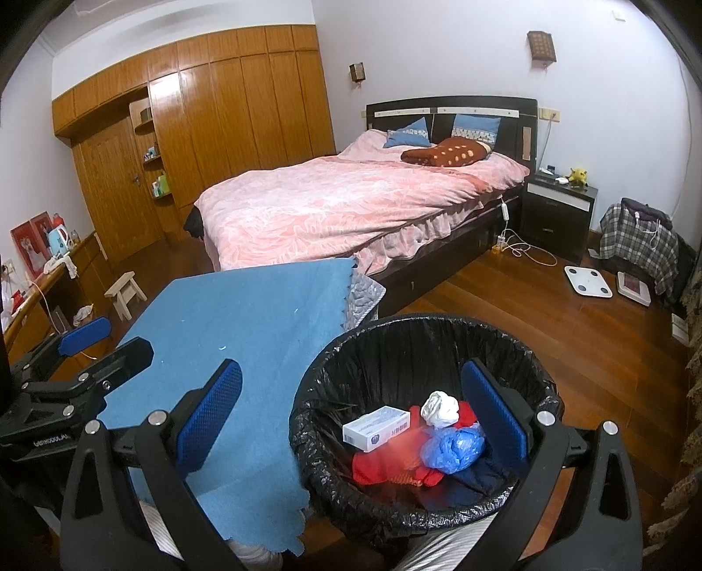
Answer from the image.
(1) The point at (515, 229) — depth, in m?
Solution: About 1.58 meters
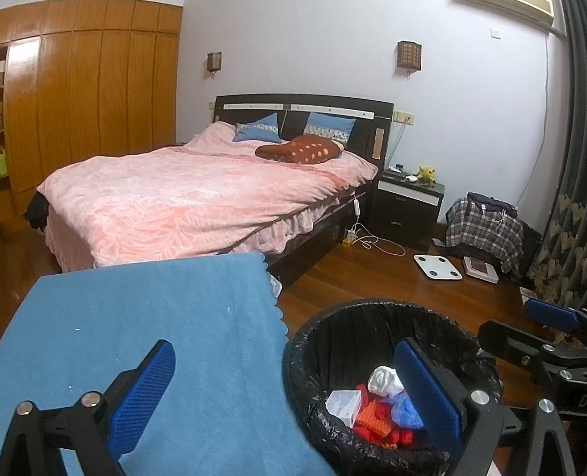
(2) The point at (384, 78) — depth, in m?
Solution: About 1.89 meters
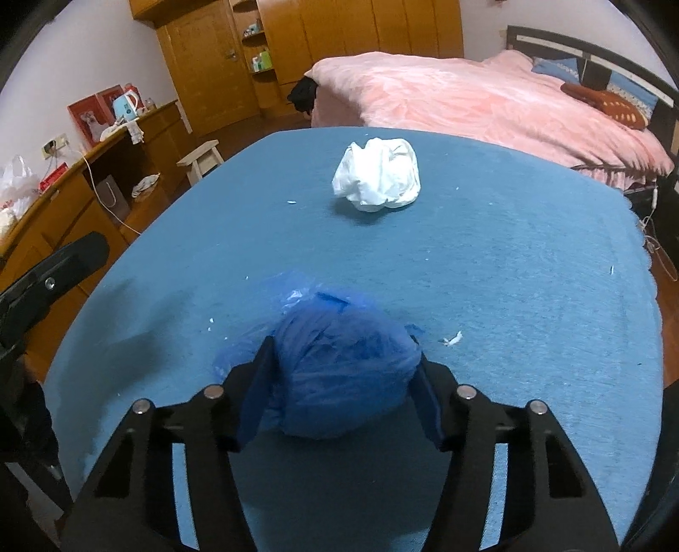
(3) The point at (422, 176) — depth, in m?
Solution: About 0.23 meters
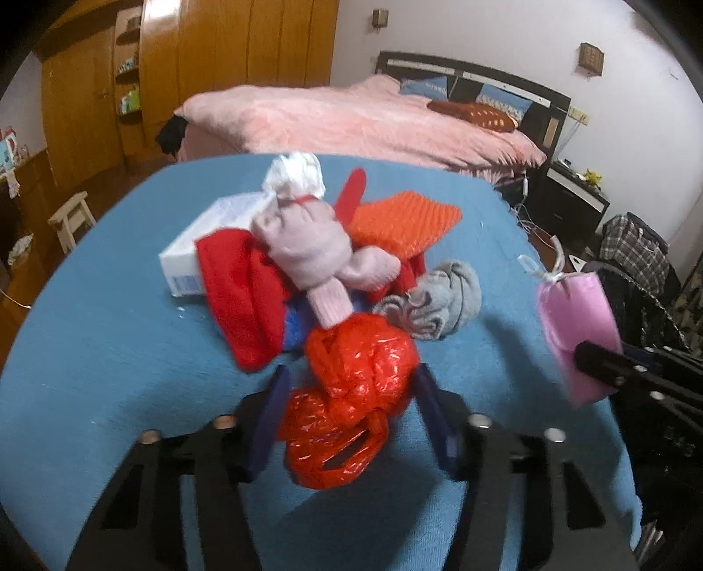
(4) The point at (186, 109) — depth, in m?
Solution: About 0.97 meters
